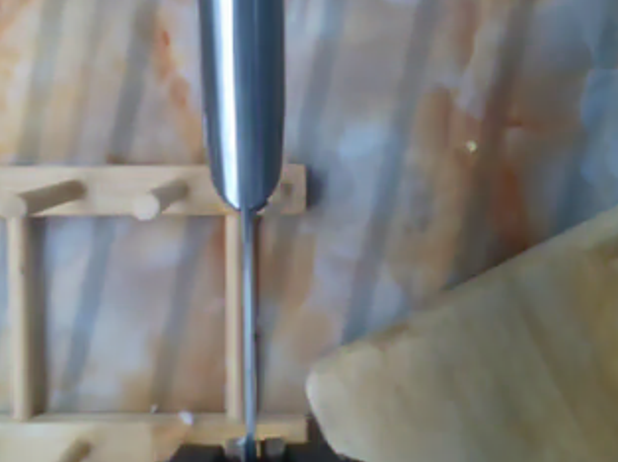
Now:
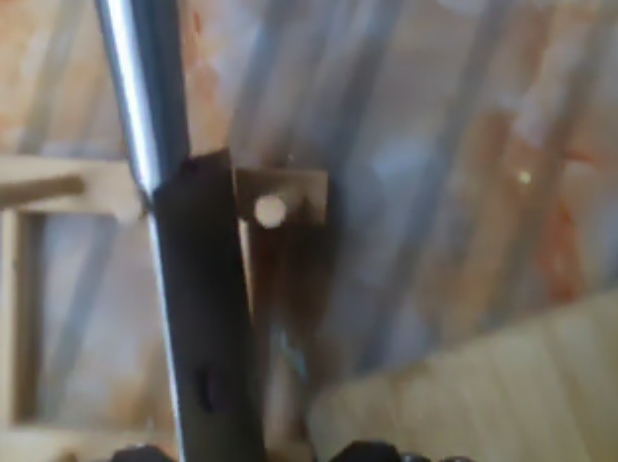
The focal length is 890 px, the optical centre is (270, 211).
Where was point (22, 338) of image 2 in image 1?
[34, 347]
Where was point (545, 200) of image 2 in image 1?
[492, 164]
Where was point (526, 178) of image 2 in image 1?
[472, 147]
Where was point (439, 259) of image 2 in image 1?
[406, 227]
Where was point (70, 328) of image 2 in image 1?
[77, 332]
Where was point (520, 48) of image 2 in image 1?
[454, 32]
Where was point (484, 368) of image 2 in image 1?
[458, 317]
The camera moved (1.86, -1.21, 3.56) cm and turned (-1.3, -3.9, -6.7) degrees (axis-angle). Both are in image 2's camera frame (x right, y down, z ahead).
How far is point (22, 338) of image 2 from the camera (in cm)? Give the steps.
In image 1: (34, 347)
Lens distortion: small
Without the rotation = (34, 347) rotated by (1.3, 3.9, 6.7) degrees = (86, 300)
Disparity in x = 86 - 22 = 64 px
Pixels from centre = 86 - 270 = -184 px
Depth = (focal length · move right - pixels from centre · move ahead) / disparity = (890 · 1.86 - (-184) · 3.56) / 64 = (1655.4 - (-655.04)) / 64 = 2310.44 / 64 = 36.1 cm
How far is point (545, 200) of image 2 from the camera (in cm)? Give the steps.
In image 1: (492, 164)
Lens distortion: small
Without the rotation = (492, 164) rotated by (1.3, 3.9, 6.7) degrees = (563, 173)
Disparity in y = 173 - 200 = -27 px
Pixels from centre = 173 - 211 = -38 px
Depth = (focal length · move down - pixels from centre · move ahead) / disparity = (890 · (-1.21) - (-38) · 3.56) / (-27) = (-1076.9 - (-135.28)) / (-27) = -941.62 / (-27) = 34.9 cm
